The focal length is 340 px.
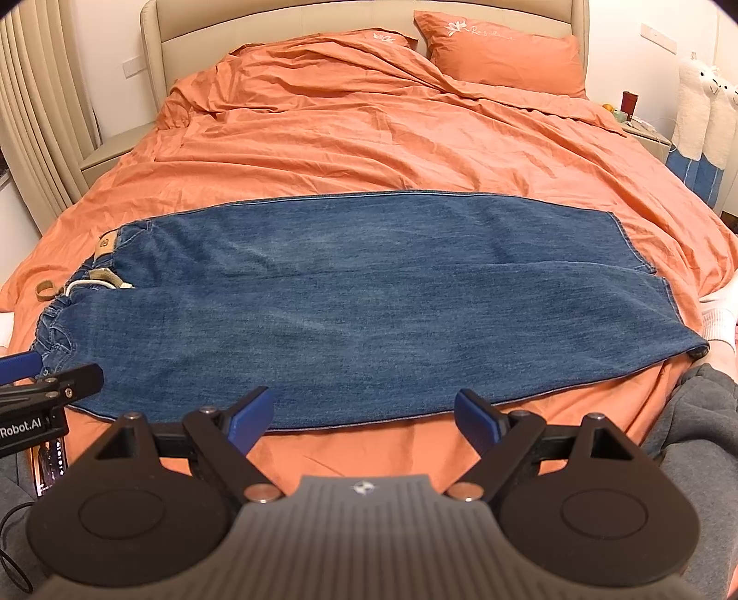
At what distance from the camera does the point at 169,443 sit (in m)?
0.076

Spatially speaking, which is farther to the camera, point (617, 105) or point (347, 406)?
point (617, 105)

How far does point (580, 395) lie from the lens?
0.274 meters

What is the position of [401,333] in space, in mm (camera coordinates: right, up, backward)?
(29, -23, -338)

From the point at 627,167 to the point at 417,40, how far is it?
0.899m

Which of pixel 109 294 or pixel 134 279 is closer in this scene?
pixel 109 294

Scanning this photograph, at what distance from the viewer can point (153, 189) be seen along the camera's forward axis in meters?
0.565

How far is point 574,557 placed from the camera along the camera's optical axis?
3.6 centimetres

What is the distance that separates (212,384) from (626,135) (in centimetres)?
130.7

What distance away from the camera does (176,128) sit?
0.882m

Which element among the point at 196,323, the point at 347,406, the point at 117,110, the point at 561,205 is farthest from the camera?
the point at 117,110

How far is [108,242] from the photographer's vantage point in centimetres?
47.7

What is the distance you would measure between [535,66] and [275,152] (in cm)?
100.4

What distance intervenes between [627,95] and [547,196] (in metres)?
1.402

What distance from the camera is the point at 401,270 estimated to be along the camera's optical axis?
0.381 metres

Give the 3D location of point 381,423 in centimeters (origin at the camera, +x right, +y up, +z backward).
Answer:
(0.9, -9.7, -28.0)

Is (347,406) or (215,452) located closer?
(215,452)

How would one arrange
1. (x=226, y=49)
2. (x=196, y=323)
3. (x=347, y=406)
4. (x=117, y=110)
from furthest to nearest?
(x=117, y=110) → (x=226, y=49) → (x=196, y=323) → (x=347, y=406)

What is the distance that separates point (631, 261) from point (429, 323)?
1.130 feet

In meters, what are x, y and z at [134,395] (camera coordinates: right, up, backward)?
(-0.248, -0.090, -0.292)

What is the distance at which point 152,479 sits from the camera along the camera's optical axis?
5.2 centimetres

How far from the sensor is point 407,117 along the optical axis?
73.3cm

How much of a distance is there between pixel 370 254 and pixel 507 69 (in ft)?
3.347
